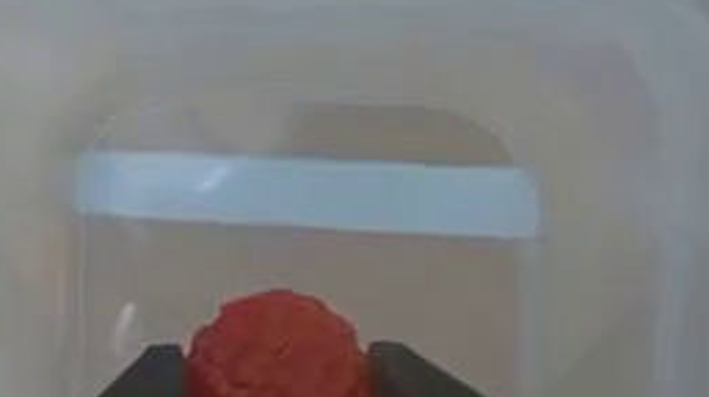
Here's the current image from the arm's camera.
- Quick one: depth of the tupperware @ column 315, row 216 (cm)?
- The camera is 16.4 centimetres from the tupperware @ column 315, row 216.
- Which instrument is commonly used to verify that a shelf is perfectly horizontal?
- A spirit level
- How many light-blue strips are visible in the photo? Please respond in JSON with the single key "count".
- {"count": 1}
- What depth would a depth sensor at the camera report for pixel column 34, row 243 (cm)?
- Maybe 16.6 centimetres.
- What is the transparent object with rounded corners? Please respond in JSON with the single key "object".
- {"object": "clear plastic container"}
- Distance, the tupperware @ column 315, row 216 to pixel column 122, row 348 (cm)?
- Just about 4.5 centimetres.
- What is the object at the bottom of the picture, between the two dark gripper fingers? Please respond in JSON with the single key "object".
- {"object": "a rounded red object with a bumpy surface"}
